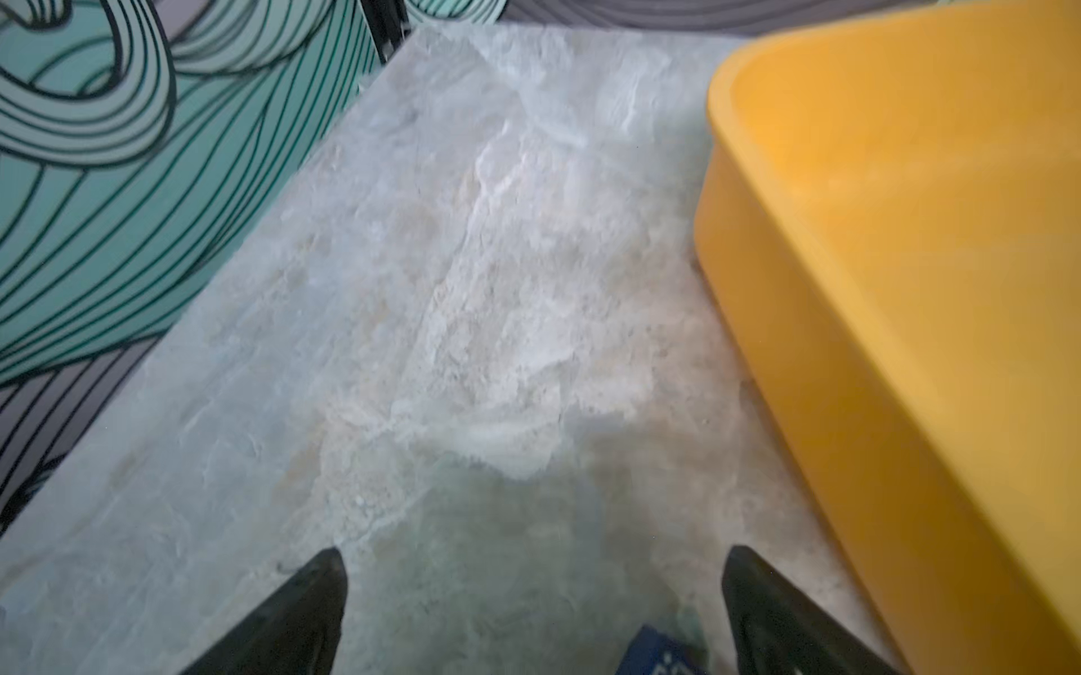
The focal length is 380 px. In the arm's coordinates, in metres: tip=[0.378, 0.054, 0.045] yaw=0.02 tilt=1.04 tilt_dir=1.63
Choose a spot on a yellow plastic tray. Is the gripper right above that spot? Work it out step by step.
Yellow plastic tray: at (887, 221)
Where the gripper would land: (541, 569)
Gap right in the picture ~ 0.178 m
Gap up in the picture ~ 0.143 m
Picture right, in the arm's axes = (cos(yaw), sin(yaw)) = (cos(0.02), sin(0.02)) = (1.000, 0.020)
Picture up, in the arm's axes = (-sin(yaw), cos(yaw)) = (-0.020, 1.000)
Move = gap right * picture right + gap up * picture up = 0.178 * (1.000, 0.020) + 0.143 * (-0.020, 1.000) = (0.175, 0.147) m
New position = tip + move = (0.378, 0.054) + (0.175, 0.147) = (0.553, 0.201) m
Distance to move = sqrt(0.175**2 + 0.147**2) = 0.229 m
Lined up (within 0.02 m)? 0.229 >= 0.02, so no
